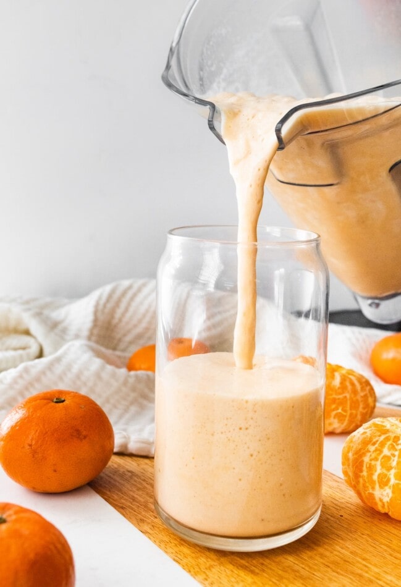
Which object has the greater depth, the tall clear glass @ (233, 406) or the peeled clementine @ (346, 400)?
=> The peeled clementine lies farther out.
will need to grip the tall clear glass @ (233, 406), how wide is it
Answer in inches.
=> 2.7in
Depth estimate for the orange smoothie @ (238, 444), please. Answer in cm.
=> Around 43.2cm.
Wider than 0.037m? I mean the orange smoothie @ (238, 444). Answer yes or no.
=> Yes.
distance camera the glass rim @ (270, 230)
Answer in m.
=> It's roughly 0.478m from the lens.
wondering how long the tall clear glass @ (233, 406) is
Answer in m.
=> I make the tall clear glass @ (233, 406) about 0.133m.
